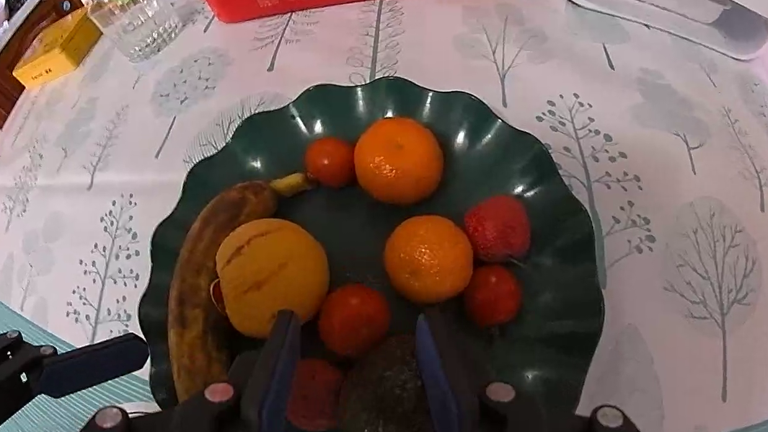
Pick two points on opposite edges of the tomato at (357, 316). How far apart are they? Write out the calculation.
Real size ≈ 3.4 cm
Endpoints: (319, 336), (387, 302)
Apparent size = √((387 − 319)² + (336 − 302)²) = 76 px
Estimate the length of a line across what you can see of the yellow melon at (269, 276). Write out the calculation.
Real size ≈ 4.7 cm
Endpoints: (219, 285), (328, 266)
Apparent size = √((328 − 219)² + (285 − 266)²) = 111 px
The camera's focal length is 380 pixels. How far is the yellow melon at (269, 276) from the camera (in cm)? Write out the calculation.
Depth = focal length × real size / apparent size = 380 × 4.7 / 111 = 16.1 cm
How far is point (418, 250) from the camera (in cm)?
15.5
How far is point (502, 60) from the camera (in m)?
0.24
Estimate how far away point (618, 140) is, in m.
0.20
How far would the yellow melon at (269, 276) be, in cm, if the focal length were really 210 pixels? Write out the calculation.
Depth = focal length × real size / apparent size = 210 × 4.7 / 111 = 8.9 cm
